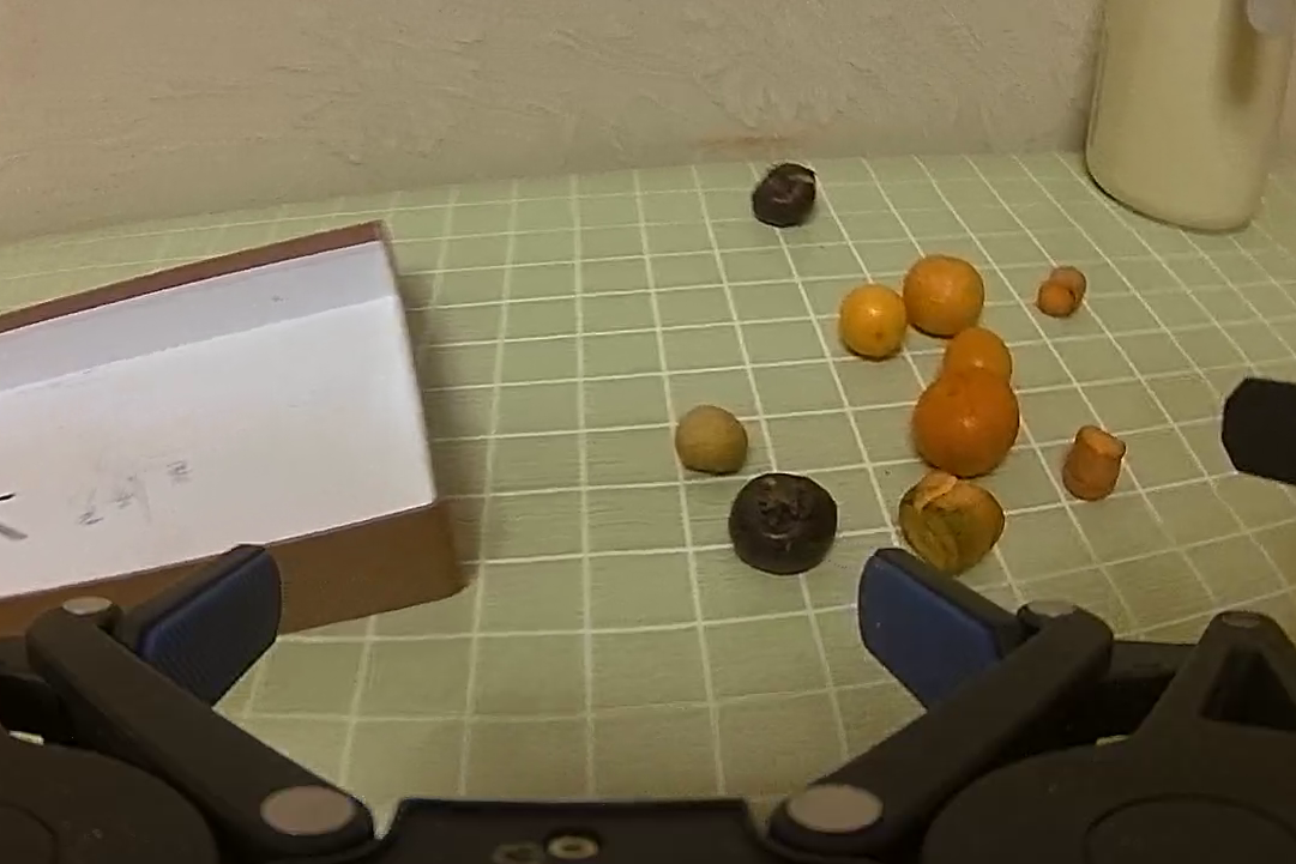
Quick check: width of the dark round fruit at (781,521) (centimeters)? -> About 3.8 centimeters, judging by the image.
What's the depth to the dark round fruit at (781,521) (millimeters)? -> Roughly 294 millimeters from the viewpoint.
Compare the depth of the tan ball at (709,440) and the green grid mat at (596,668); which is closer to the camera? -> Going with the green grid mat.
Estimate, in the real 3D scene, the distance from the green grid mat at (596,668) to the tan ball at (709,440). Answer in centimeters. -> 10.0 centimeters
